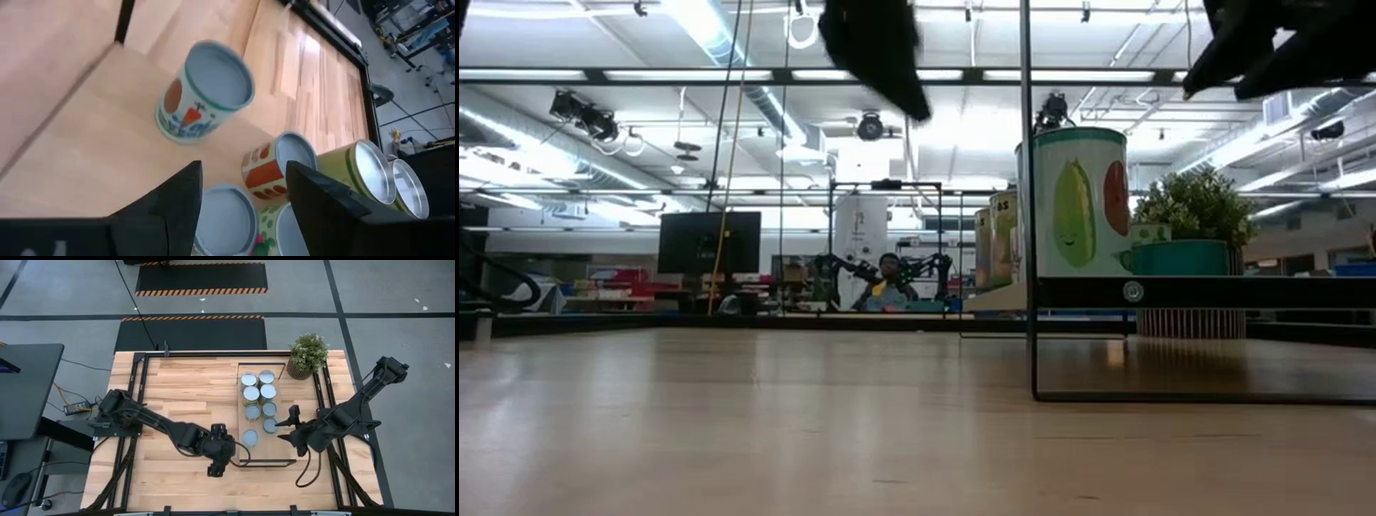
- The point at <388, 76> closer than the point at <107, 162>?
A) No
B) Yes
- A) No
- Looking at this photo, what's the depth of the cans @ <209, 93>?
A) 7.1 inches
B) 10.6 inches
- A) 7.1 inches
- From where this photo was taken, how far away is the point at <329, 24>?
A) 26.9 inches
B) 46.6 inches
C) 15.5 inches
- A) 26.9 inches
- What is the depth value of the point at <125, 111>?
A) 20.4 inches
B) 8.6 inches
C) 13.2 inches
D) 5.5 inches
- B) 8.6 inches
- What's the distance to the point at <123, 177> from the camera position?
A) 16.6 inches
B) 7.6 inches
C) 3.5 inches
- B) 7.6 inches
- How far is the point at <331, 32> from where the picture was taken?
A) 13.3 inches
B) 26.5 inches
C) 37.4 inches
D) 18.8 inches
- B) 26.5 inches
